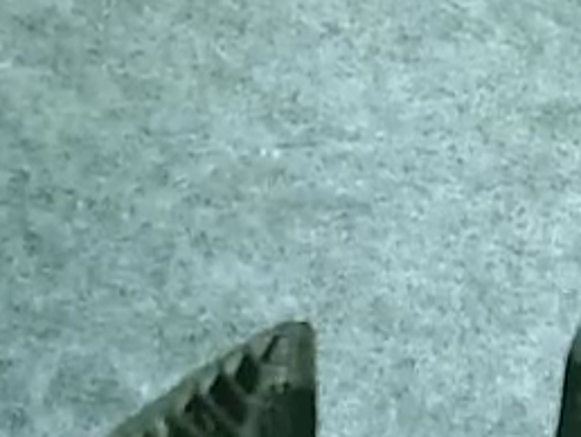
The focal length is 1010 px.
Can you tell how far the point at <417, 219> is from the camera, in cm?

21.8 centimeters

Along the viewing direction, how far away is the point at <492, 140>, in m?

0.225 meters

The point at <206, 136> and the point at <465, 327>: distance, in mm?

68 millimeters

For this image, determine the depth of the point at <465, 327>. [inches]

8.4 inches

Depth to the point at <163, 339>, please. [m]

0.204 meters

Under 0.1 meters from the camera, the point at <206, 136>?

No

